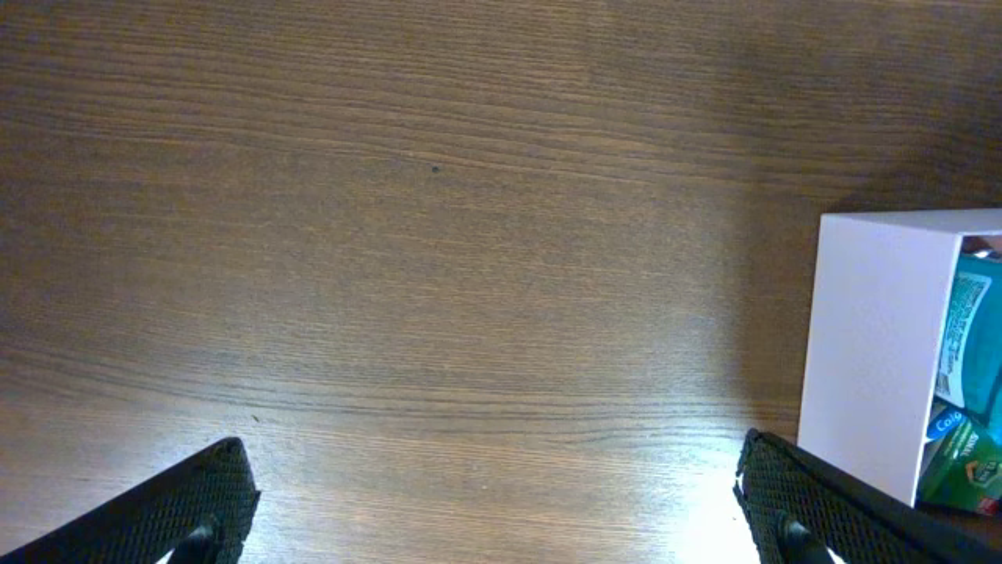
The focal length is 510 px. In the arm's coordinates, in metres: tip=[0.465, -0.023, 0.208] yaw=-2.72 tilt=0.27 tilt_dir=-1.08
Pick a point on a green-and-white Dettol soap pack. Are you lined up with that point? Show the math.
Green-and-white Dettol soap pack: at (968, 378)
Spot straight below the gripper: (508, 272)
Gap right in the image ≈ 0.196 m
Gap up in the image ≈ -0.025 m
Image right, in the arm's axes = (cos(yaw), sin(yaw)) = (cos(-2.72), sin(-2.72)) = (-0.912, -0.409)
Image up, in the arm's axes = (-sin(yaw), cos(yaw)) = (0.409, -0.912)
Move = gap right × image right + gap up × image up = 0.196 × (-0.912, -0.409) + (-0.025) × (0.409, -0.912) = (-0.189, -0.057) m
Goal = tip + move = (0.465, -0.023) + (-0.189, -0.057) = (0.276, -0.080) m
Distance to move = √((-0.189)² + (-0.057)²) = 0.197 m
Lined up (within 0.02 m)? 0.197 ≥ 0.02, so no
